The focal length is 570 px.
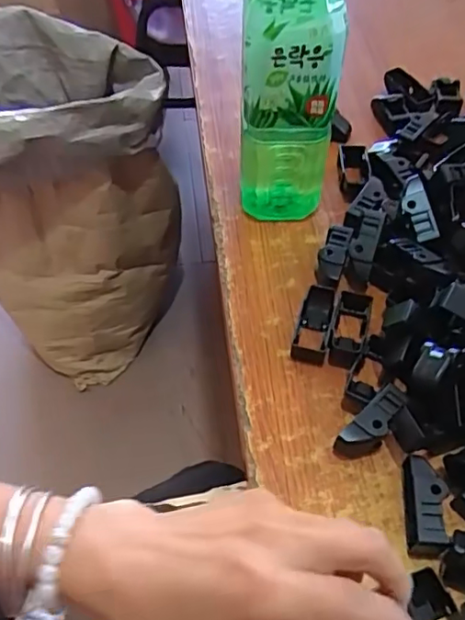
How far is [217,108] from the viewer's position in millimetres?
513

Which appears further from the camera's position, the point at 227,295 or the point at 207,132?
the point at 207,132

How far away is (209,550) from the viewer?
0.221 m

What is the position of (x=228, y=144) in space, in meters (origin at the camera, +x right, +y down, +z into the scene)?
(-0.003, -0.134, 0.475)

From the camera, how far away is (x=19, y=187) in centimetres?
80.7

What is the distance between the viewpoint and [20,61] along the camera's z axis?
0.867 meters

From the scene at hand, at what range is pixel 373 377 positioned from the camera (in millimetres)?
361

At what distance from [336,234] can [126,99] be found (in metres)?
0.456

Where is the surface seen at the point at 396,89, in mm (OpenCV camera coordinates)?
(145, -192, 508)

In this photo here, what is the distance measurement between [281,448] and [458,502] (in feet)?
0.337

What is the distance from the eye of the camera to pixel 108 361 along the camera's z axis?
3.369ft

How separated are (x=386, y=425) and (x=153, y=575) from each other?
157 mm

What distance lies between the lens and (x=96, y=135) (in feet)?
2.441

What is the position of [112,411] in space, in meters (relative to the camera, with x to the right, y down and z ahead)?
(-0.217, 0.187, 1.024)

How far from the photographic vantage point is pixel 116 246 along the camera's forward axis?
88.8cm

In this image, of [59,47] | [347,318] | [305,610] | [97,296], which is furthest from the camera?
[97,296]

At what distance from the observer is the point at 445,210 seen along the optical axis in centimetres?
40.3

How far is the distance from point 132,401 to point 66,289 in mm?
238

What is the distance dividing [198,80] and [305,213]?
209 mm

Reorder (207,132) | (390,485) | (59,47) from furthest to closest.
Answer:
(59,47) > (207,132) > (390,485)

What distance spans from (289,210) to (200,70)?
21.8cm

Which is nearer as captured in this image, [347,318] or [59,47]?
[347,318]

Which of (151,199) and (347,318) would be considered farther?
(151,199)
